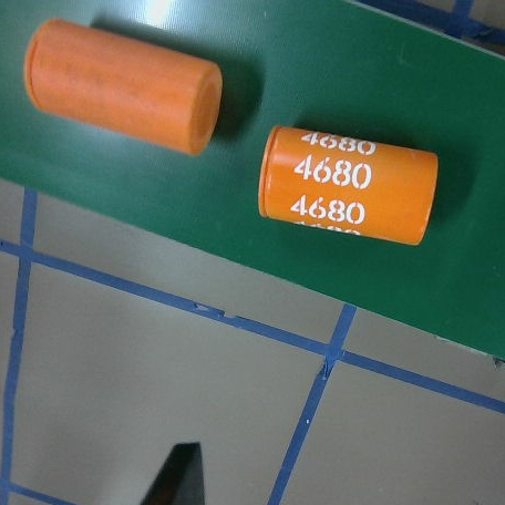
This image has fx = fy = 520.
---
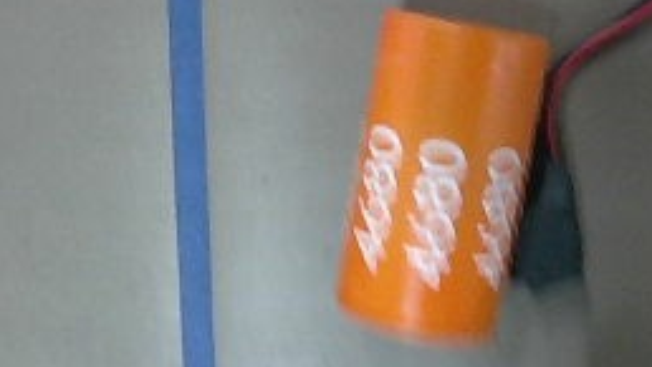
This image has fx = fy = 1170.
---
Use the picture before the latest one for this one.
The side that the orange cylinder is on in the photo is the left.
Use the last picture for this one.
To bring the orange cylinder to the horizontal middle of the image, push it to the left.
